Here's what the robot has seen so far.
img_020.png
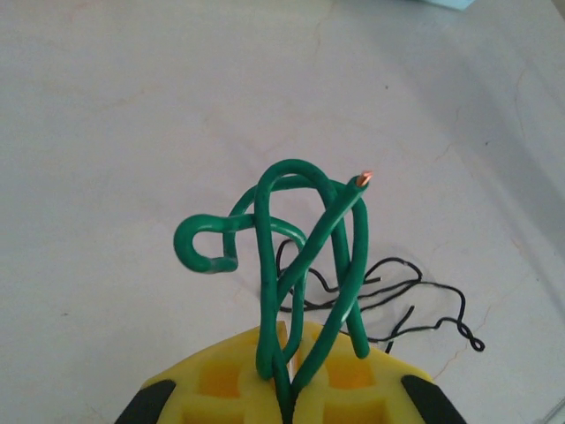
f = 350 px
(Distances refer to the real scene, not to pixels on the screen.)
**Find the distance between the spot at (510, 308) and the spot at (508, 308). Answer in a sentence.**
I get 0.002 metres.

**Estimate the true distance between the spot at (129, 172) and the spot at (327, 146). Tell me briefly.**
Around 0.143 metres.

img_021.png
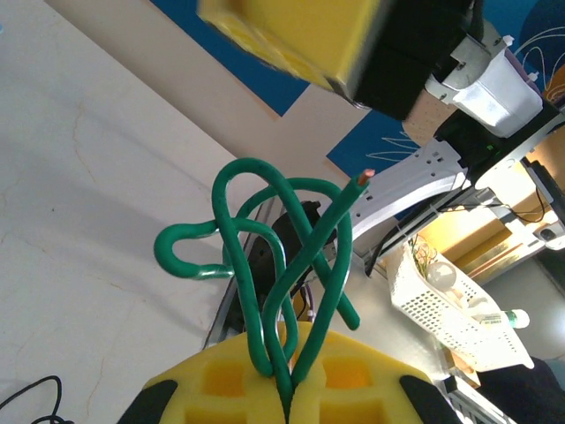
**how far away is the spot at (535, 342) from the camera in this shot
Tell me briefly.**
About 1.683 metres from the camera.

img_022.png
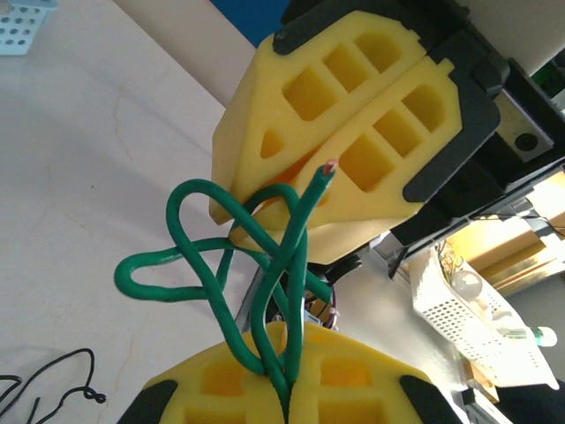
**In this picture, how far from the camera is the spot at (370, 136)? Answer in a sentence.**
The spot at (370, 136) sits about 0.076 metres away.

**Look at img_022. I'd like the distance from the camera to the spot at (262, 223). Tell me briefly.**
Estimated at 0.069 metres.

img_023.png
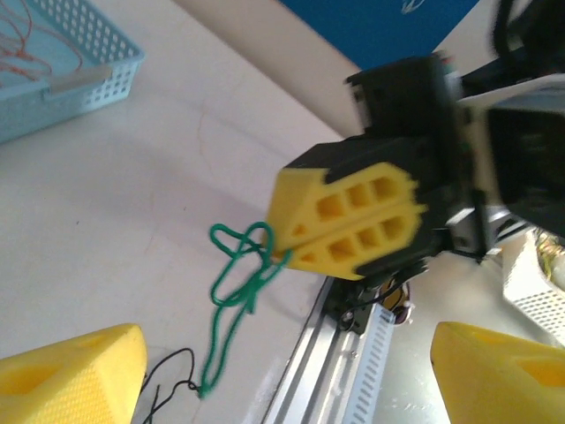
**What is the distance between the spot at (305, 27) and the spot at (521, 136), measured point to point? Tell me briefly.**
Roughly 0.650 metres.

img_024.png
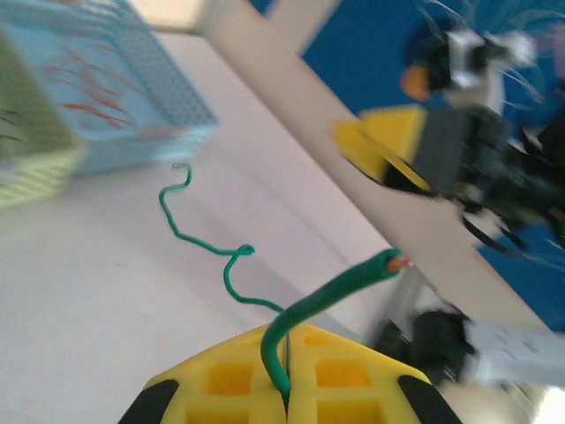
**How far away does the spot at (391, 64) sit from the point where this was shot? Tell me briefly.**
0.657 metres, roughly.

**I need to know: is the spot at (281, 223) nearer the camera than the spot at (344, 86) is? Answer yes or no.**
yes

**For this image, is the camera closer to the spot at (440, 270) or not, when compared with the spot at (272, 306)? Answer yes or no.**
no

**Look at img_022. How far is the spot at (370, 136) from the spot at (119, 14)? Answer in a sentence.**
It's about 0.746 metres.

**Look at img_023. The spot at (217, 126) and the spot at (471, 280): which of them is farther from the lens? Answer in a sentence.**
It would be the spot at (471, 280).

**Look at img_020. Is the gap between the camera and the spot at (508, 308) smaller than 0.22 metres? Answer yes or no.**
no

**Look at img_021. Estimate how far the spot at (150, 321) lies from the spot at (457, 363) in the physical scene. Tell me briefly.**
Estimated: 0.697 metres.

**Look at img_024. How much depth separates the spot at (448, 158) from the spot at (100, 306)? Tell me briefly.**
Roughly 0.127 metres farther from the camera.

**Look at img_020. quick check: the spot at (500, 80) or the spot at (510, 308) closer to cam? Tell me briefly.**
Going with the spot at (510, 308).

